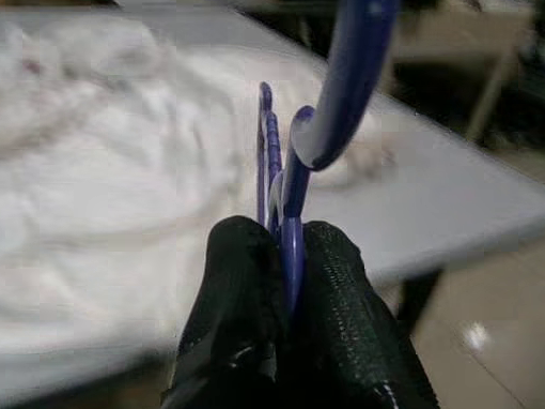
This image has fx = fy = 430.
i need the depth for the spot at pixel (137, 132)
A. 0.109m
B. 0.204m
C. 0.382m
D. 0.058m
C
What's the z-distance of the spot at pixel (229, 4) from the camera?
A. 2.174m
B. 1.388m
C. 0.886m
C
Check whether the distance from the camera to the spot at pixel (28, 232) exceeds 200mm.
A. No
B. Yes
B
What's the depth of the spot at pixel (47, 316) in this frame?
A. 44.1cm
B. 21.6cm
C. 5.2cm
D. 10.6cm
B
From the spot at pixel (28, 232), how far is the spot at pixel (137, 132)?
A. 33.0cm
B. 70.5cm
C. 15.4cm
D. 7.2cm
C
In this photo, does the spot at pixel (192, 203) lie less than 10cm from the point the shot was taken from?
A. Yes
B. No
B
